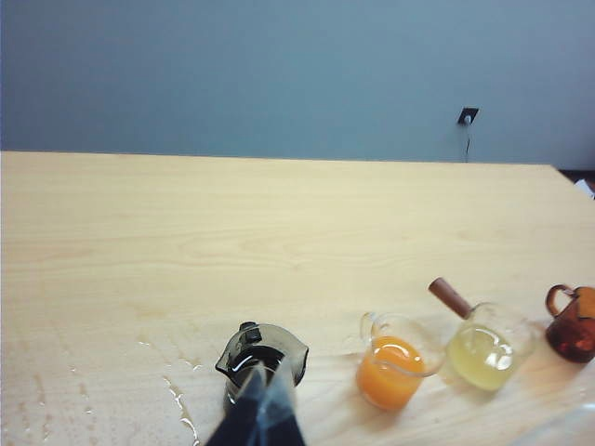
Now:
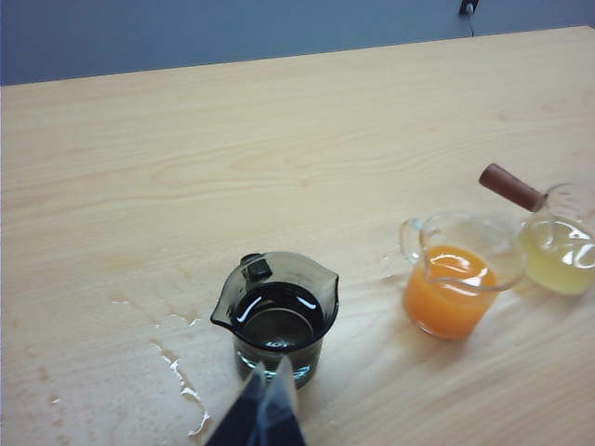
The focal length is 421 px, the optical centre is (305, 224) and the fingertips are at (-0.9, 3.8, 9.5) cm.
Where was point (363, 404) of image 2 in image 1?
out of view
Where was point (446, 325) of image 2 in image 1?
[384, 398]
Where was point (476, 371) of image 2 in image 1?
[401, 437]
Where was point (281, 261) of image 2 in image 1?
[269, 331]
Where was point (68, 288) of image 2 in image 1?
[106, 326]
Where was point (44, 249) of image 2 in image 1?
[90, 293]
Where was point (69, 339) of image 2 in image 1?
[103, 366]
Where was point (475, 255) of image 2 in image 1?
[412, 347]
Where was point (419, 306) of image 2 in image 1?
[366, 380]
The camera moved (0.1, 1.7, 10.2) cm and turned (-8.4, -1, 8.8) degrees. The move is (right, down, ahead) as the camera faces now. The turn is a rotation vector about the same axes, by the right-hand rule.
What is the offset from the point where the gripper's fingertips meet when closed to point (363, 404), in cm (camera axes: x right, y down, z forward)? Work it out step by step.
In image 1: out of view, so can't triangulate
Depth ~ 23.7 cm
Right of the camera = (x - centre x) * depth / focal length = (363 - 305) * 23.7 / 421 = 3.3 cm
Down from the camera = (y - centre y) * depth / focal length = (404 - 224) * 23.7 / 421 = 10.1 cm
Offset = (right, down, depth) - fingertips = (3.3, 10.1, 23.7) - (-0.9, 3.8, 9.5) = (4.2, 6.3, 14.2) cm
Between the fingers? no
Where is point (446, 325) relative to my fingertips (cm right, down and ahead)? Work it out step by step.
In image 1: (384, 398)
Lens distortion: small
Without the rotation = (384, 398) rotated by (8.4, 1, -8.8) degrees = (408, 316)
Shift in x = 408 - 446 = -38 px
Pixels from centre = 408 - 305 = 103 px
Depth = (focal length * move right - pixels from centre * move ahead) / shift = (421 * 0.1 - 103 * 10.2) / (-38) = (42.1 - 1050.6) / (-38) = -1008.5 / (-38) = 26.5 cm
Right of the camera = (x - centre x) * depth / focal length = (446 - 305) * 26.5 / 421 = 8.9 cm
Down from the camera = (y - centre y) * depth / focal length = (325 - 224) * 26.5 / 421 = 6.4 cm
Offset = (right, down, depth) - fingertips = (8.9, 6.4, 26.5) - (-0.9, 3.8, 9.5) = (9.8, 2.6, 17.0) cm
Between the fingers? no
